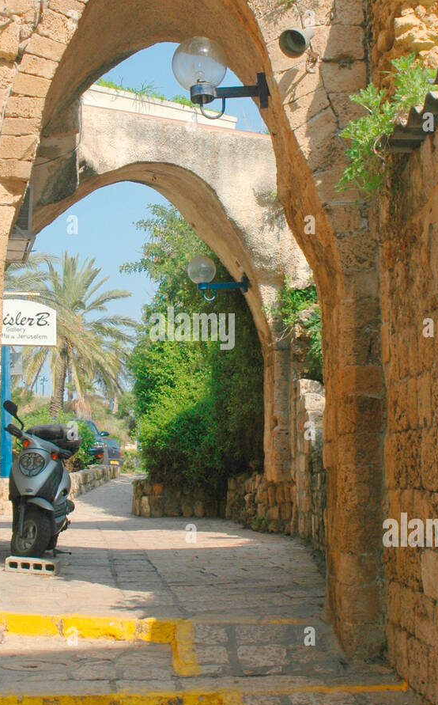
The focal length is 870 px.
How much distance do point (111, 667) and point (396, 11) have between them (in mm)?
3980

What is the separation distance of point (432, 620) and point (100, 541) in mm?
6556

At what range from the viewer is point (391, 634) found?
4.76 m

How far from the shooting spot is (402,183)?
4.54 metres

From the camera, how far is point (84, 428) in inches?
820

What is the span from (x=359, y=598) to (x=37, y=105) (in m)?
3.65

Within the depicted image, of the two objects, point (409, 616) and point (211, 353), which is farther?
point (211, 353)

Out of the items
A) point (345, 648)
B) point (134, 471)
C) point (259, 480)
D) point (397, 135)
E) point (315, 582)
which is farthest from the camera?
point (134, 471)

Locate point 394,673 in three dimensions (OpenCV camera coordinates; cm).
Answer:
(94, 172, 465)

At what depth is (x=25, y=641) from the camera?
17.1ft

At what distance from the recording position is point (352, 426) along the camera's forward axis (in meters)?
5.12

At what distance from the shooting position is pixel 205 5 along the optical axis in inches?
262

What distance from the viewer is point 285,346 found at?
38.8 ft

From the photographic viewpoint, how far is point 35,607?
18.6 ft

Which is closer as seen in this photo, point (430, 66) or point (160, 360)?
point (430, 66)

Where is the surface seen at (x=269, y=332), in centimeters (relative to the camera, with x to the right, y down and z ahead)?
(69, -27, 1196)

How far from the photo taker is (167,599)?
6176 millimetres

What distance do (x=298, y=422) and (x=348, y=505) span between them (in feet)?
16.7

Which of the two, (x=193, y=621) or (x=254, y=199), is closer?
(x=193, y=621)

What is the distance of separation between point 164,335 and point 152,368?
0.62 meters

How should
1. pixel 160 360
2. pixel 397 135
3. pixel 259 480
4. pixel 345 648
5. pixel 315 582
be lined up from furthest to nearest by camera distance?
1. pixel 160 360
2. pixel 259 480
3. pixel 315 582
4. pixel 345 648
5. pixel 397 135

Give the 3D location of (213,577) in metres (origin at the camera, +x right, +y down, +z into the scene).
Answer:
(-0.04, 1.86, 7.16)

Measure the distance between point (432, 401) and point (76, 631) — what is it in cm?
277
